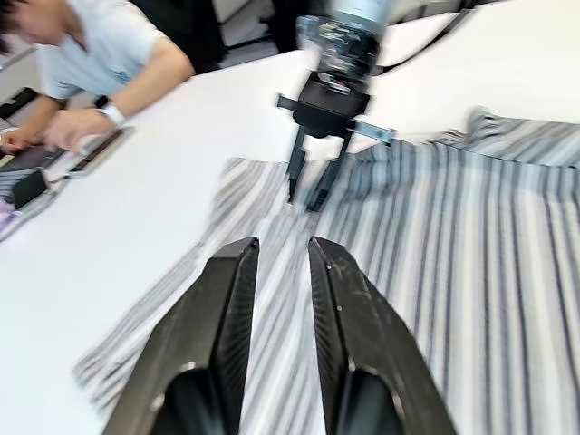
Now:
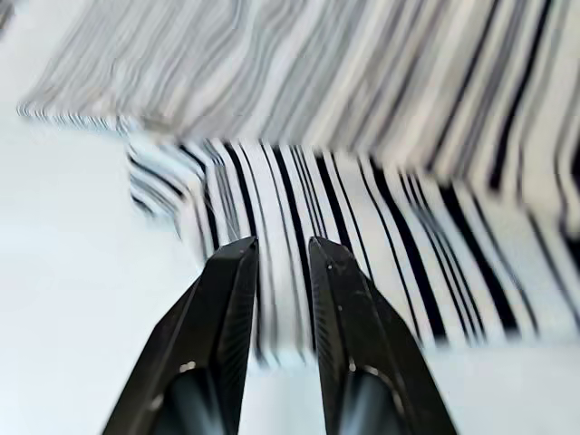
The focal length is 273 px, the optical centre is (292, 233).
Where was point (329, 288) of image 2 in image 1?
on the gripper
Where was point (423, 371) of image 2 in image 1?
on the gripper
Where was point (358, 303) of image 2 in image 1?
on the gripper
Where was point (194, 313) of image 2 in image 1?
on the gripper
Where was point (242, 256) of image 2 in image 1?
on the gripper
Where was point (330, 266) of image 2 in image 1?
on the gripper
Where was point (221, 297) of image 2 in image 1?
on the gripper
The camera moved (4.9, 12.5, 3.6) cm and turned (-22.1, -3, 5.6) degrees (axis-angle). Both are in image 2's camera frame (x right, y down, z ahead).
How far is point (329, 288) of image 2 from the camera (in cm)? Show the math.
In image 1: it moves with the camera, so can't triangulate
Depth by eye: about 6.7 cm
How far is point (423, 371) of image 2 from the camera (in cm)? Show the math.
In image 1: it moves with the camera, so can't triangulate
Depth by eye: about 5.4 cm
